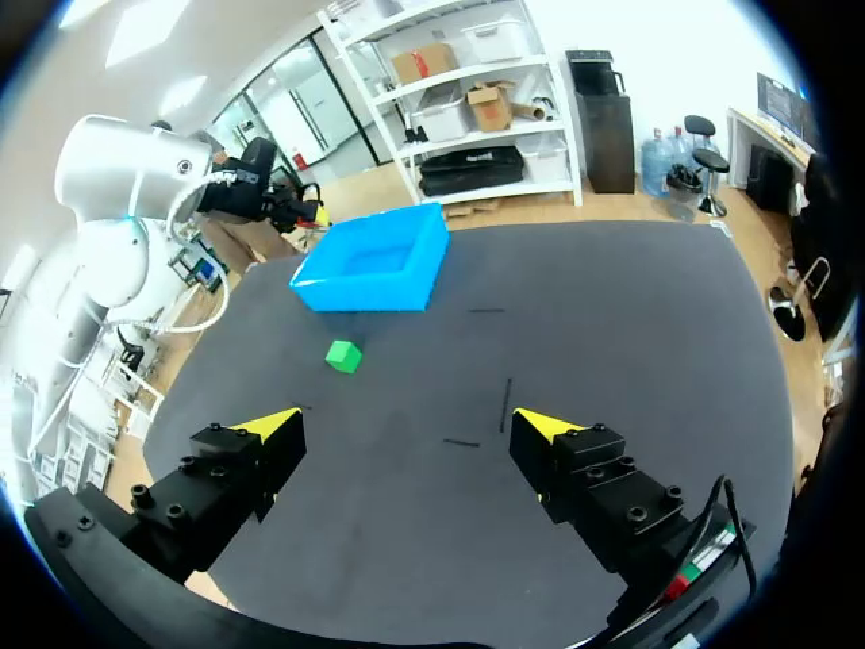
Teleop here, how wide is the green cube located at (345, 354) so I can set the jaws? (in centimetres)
Maybe 4.2 centimetres.
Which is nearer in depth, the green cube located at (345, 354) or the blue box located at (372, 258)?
The green cube is nearer the lens.
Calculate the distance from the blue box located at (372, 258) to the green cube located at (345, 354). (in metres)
0.230 metres or so.
